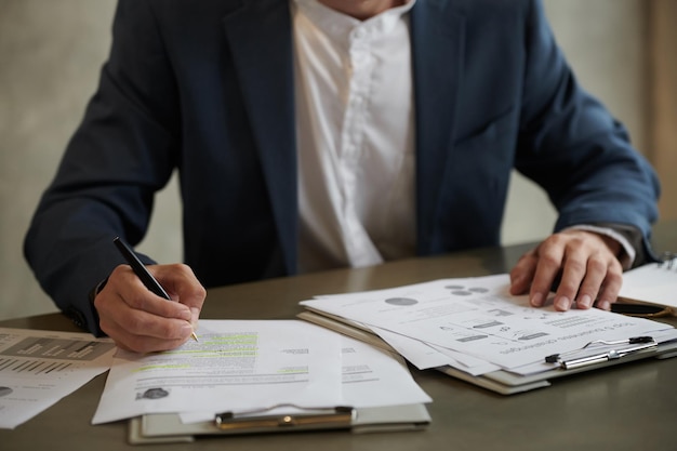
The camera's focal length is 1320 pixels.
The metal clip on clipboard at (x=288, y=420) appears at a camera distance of 98.7 cm.
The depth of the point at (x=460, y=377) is 108.0 cm.
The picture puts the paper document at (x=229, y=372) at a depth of 107.6 cm.
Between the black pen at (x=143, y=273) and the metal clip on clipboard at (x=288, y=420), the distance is 24.6 cm.
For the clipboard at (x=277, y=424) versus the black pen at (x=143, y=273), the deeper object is the black pen.
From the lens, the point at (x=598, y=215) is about 149.4 cm away.
